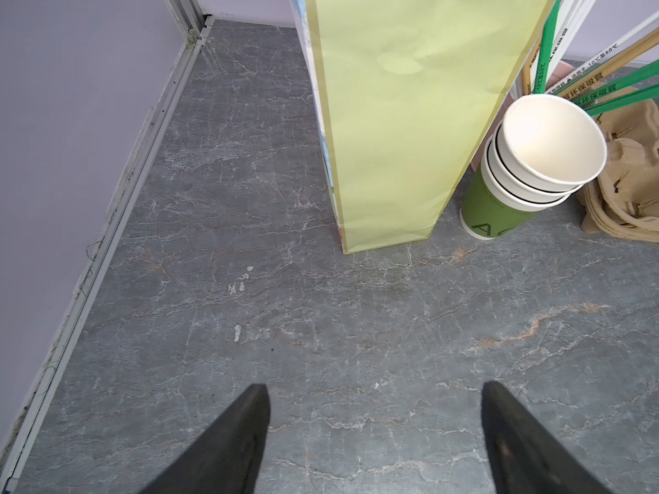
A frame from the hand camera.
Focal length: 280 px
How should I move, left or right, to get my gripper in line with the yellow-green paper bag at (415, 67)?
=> Right
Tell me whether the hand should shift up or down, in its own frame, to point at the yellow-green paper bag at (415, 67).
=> Up
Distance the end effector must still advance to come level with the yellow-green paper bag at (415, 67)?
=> About 9.6 cm
